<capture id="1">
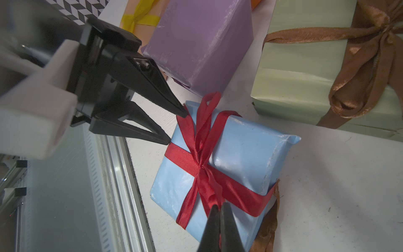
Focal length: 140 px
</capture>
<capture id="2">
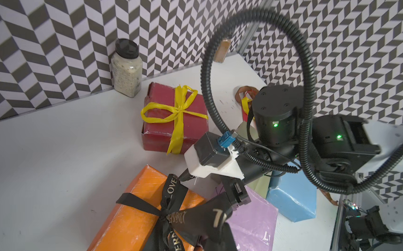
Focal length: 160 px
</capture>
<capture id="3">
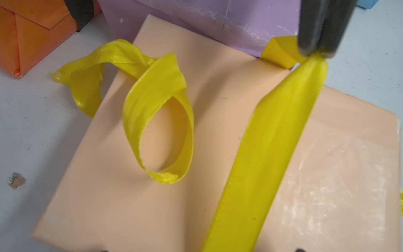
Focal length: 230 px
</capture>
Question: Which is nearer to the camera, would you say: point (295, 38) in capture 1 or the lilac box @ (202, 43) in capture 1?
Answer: Point (295, 38) in capture 1

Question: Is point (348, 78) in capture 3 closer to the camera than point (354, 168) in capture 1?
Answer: No

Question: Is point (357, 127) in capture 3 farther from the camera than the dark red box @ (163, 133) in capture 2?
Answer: No

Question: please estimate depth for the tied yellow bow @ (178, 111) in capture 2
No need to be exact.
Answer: 0.36 meters

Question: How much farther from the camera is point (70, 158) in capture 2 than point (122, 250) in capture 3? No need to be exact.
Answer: 0.22 meters

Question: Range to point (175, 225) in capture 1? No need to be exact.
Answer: 0.24 meters

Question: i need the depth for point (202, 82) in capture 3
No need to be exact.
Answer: 0.13 meters

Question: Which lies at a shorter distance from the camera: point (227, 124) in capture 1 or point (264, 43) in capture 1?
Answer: Point (227, 124) in capture 1

